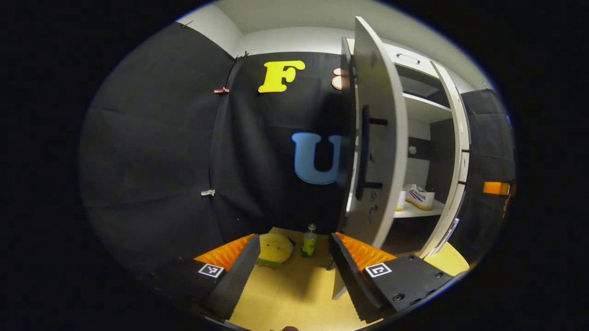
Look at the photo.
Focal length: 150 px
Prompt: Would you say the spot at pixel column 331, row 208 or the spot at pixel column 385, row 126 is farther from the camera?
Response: the spot at pixel column 331, row 208

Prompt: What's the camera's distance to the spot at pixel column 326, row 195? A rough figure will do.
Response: 78 centimetres

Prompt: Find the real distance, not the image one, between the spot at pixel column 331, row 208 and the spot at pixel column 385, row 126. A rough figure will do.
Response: 70 centimetres

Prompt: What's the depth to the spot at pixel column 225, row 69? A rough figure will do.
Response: 71 centimetres

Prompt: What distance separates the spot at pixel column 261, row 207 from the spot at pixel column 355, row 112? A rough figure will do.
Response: 76 centimetres

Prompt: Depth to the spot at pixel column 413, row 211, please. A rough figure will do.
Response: 35 centimetres

